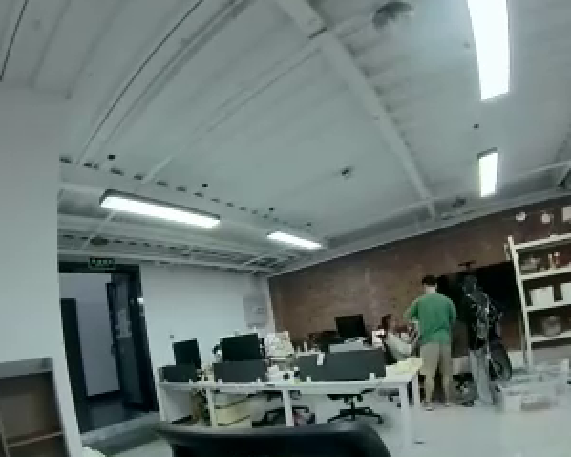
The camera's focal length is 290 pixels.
1. Farther one, the spot at <253, 201> or the chair at pixel <289, 450>?
the spot at <253, 201>
2. Estimate the distance from the camera to the spot at <258, 379>. Report lengths in m.
2.76 meters
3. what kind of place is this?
an office or workshop space
4. Looking at this photo, is the spot at <165, 371> farther from the camera than the spot at <482, 356>? Reply YES or NO.
YES
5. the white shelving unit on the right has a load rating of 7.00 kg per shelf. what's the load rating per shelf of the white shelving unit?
the white shelving unit is rated for 7.00 kg per shelf.
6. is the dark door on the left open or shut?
the dark door on the left is open.
7. When you look at this photo, can you tell me which of the two, the spot at <207, 56> or the spot at <363, 67>, is positioned farther away from the camera that took it?
the spot at <363, 67>
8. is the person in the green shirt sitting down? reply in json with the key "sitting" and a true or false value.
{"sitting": false}
